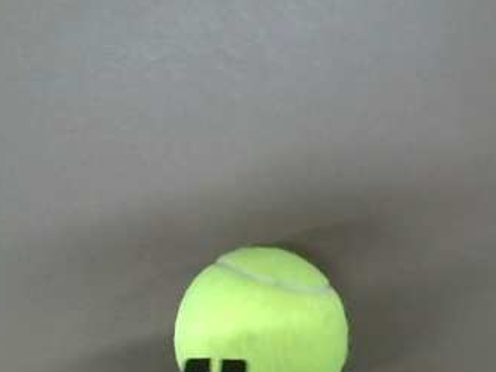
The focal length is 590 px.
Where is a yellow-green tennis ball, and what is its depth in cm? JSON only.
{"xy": [258, 307], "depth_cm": 19.8}
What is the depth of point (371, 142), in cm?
23.9
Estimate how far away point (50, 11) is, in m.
0.23
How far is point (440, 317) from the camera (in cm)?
24.5
